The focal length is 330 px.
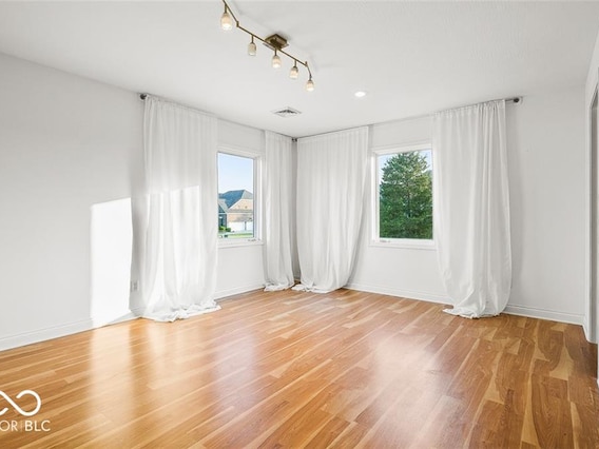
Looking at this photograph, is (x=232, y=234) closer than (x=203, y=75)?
No

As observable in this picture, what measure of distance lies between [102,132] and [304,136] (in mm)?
3334

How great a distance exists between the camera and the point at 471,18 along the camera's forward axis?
2.42 meters

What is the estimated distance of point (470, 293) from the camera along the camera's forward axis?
4.15m

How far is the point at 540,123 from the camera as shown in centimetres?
393

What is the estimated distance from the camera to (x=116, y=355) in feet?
9.29

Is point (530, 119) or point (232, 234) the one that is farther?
point (232, 234)

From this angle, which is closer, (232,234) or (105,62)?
(105,62)

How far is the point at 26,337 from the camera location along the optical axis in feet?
9.88

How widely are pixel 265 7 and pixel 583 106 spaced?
12.1ft

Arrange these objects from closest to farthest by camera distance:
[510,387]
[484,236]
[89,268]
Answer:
[510,387]
[89,268]
[484,236]

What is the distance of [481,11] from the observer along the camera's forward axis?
2.34 meters

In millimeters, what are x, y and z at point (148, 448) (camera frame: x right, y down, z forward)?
(-793, 1172, 1682)

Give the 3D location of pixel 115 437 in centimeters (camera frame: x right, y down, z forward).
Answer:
(-101, 117, 176)

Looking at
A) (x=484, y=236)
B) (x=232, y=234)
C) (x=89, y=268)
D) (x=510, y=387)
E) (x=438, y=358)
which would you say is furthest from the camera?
(x=232, y=234)

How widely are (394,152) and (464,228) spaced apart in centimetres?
159

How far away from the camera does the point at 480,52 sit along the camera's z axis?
2.92m

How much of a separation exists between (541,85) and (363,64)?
85.1 inches

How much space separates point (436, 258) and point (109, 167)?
4399 mm

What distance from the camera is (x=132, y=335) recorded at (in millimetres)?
3318

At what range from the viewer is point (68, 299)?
329 centimetres

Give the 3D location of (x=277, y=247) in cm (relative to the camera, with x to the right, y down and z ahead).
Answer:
(-38, 39, 562)

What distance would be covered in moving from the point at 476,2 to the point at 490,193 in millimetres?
2431
